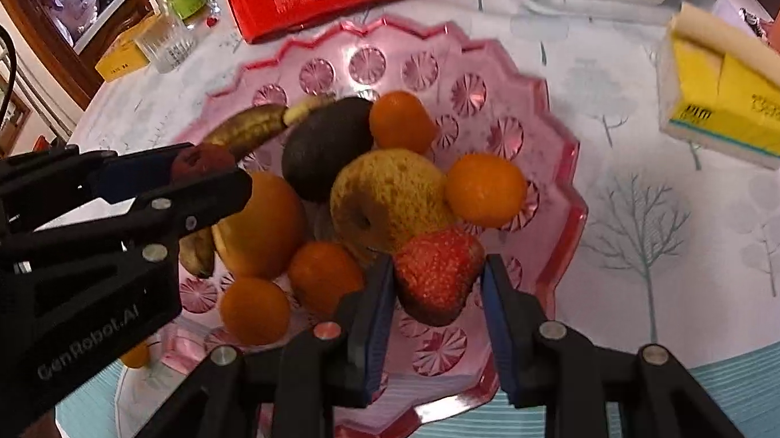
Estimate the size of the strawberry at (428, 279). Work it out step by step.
Physical size ≈ 2.7 cm
Edges: (397, 285), (482, 270)
Apparent size = √((482 - 397)² + (285 - 270)²) = 86 px
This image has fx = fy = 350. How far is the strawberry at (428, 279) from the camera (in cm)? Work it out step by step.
Depth = focal length · physical size / apparent size = 350 · 2.7 / 86 = 11.0 cm
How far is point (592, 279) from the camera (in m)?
0.19
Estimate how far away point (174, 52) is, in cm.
38.5
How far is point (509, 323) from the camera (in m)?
0.08
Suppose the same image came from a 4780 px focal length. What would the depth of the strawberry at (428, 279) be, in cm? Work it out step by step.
Depth = focal length · physical size / apparent size = 4780 · 2.7 / 86 = 150.1 cm
